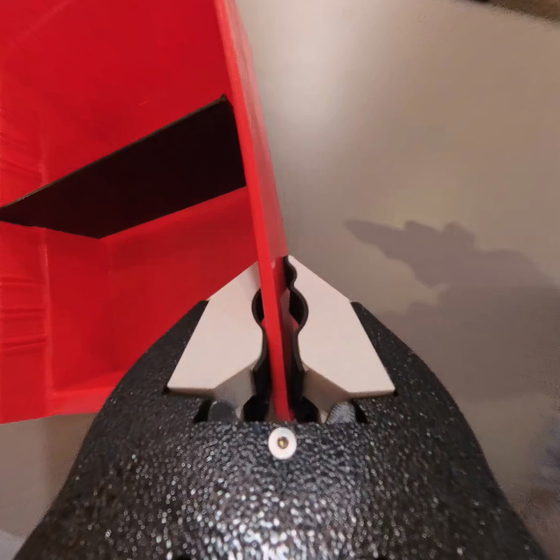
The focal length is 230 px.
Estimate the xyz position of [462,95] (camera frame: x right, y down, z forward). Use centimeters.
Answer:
(18.4, -18.6, 23.6)

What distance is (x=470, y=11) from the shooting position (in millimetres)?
251

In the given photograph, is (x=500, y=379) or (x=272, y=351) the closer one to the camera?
(x=272, y=351)

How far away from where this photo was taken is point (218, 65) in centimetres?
20.2

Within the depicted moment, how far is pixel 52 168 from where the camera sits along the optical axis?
20.5 centimetres

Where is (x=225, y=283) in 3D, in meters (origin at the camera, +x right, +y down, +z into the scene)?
(-0.046, 0.003, 0.200)

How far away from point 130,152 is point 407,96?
0.268 m

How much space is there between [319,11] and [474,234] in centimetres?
30.2

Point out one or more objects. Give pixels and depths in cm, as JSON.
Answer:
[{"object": "grey table", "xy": [394, 121], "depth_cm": 23.9}, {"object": "black divider", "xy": [136, 187], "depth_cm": 16.9}, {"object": "red bin", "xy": [121, 151], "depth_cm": 13.5}]

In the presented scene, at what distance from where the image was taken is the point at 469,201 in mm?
219

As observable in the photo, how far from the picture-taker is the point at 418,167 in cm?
22.9

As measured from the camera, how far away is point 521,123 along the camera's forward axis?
0.226 metres

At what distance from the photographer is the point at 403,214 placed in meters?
0.222

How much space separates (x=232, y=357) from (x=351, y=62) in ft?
1.085

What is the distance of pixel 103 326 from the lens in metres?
0.221

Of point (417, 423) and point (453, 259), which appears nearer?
point (417, 423)

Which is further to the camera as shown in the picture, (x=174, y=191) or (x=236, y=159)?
(x=174, y=191)

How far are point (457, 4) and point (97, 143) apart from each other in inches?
16.11
